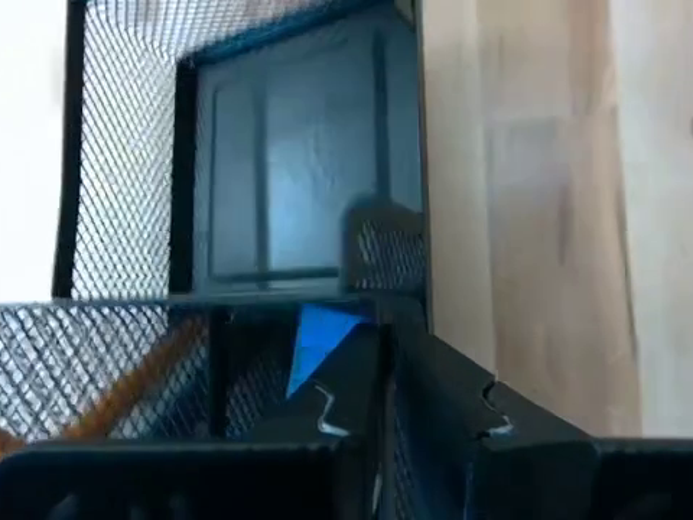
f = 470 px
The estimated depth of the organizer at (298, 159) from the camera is 19 centimeters.
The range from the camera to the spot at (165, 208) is 21 centimeters.
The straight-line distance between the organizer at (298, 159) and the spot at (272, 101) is 3 centimeters.
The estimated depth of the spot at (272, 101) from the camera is 20 centimeters.
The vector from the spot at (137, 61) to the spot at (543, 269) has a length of 20 centimeters.
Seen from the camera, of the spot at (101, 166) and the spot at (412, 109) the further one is the spot at (101, 166).
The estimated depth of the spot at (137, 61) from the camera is 22 centimeters.
